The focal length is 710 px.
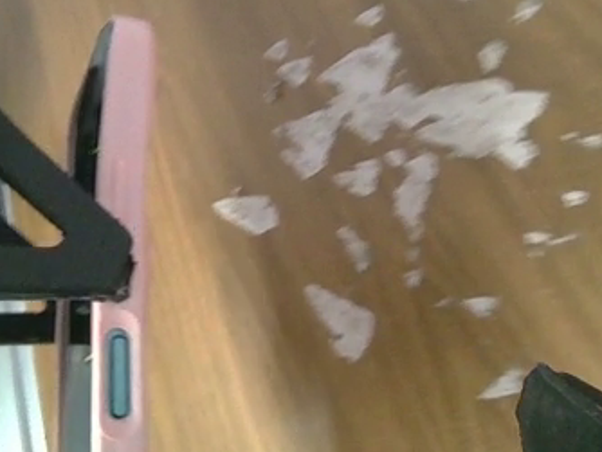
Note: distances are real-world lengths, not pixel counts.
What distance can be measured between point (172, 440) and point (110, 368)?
15.1 centimetres

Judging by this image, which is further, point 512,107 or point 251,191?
point 251,191

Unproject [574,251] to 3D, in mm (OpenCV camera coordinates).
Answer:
(78, 7, 216)

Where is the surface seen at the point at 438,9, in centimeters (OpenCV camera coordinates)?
(5.0, -8.0, 26.3)

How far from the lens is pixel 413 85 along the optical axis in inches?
10.30

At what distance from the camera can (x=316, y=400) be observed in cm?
25.4

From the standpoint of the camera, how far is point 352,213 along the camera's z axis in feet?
0.865

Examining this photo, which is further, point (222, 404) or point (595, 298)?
point (222, 404)

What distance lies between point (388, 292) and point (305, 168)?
63mm

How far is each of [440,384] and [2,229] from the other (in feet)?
0.476

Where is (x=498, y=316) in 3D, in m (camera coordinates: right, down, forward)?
(0.059, 0.027, 0.224)

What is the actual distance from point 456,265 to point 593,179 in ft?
0.157

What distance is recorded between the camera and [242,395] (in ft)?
0.894

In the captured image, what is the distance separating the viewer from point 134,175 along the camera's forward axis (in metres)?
0.165

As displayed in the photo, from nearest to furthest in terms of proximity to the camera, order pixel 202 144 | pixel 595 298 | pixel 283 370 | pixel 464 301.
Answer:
1. pixel 595 298
2. pixel 464 301
3. pixel 283 370
4. pixel 202 144

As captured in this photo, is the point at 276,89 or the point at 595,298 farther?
the point at 276,89

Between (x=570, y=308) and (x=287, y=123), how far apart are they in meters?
0.133

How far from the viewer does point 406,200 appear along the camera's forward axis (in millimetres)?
252

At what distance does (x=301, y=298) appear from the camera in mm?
268

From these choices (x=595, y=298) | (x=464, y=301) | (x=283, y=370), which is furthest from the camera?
(x=283, y=370)

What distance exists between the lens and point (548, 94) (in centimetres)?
23.1

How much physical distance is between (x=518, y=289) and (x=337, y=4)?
0.140m

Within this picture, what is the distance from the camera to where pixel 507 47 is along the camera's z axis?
244 millimetres
